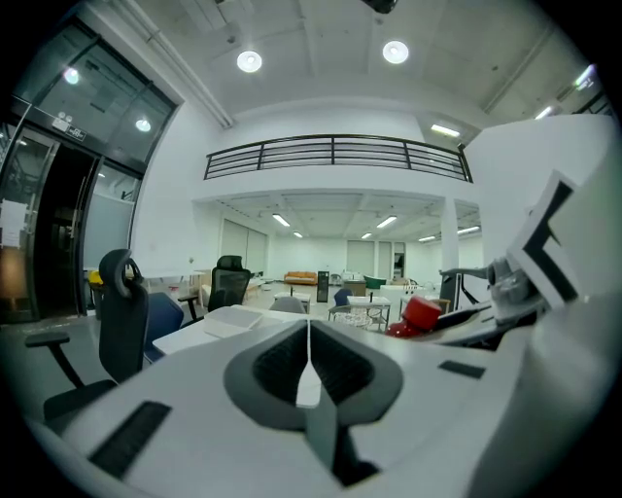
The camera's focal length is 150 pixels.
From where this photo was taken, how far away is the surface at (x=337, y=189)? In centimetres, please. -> 228.2 centimetres.
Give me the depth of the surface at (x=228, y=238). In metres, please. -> 4.231 metres.
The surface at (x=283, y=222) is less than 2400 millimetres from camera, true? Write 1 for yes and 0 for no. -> 0
